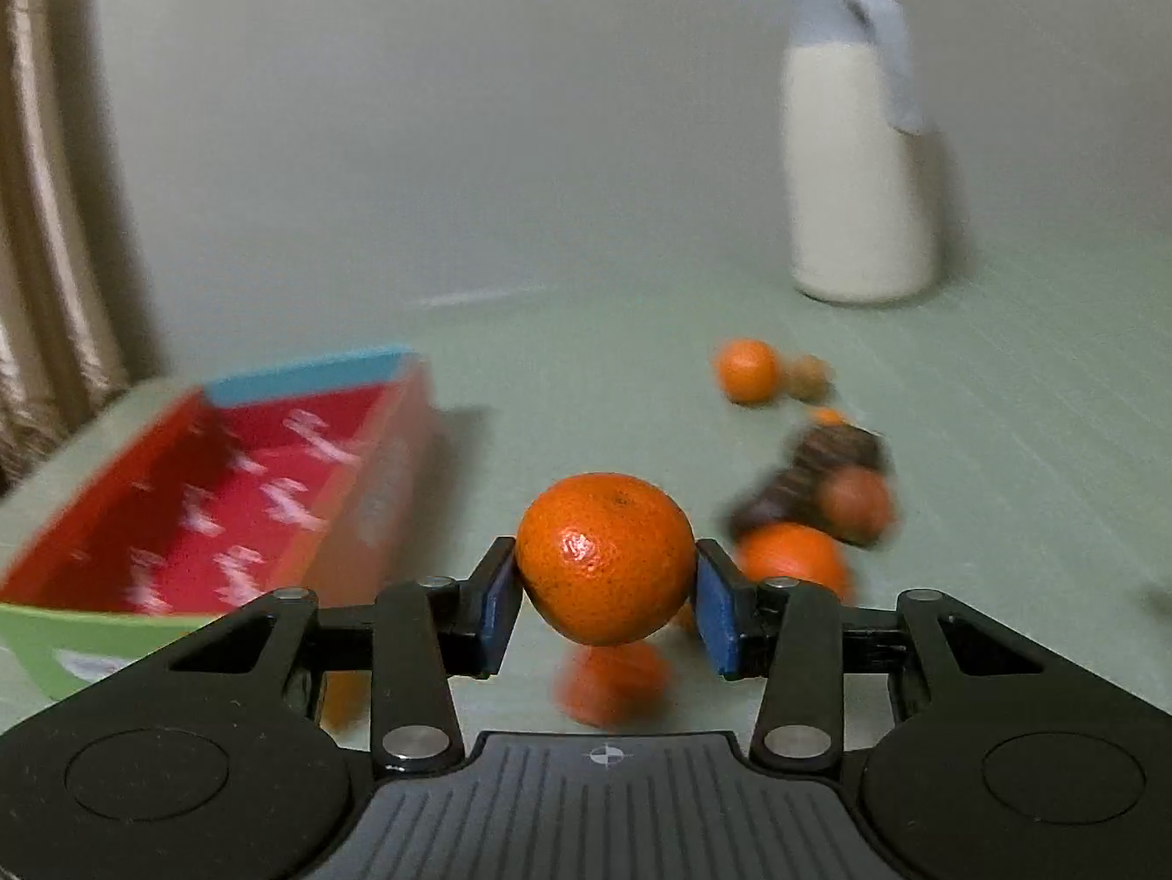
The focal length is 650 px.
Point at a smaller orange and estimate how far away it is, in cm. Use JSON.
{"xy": [745, 367], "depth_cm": 37.1}
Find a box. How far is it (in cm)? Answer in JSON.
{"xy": [261, 481], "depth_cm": 37.1}
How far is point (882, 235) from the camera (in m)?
0.48
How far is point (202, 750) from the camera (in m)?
0.05
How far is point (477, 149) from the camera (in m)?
0.59
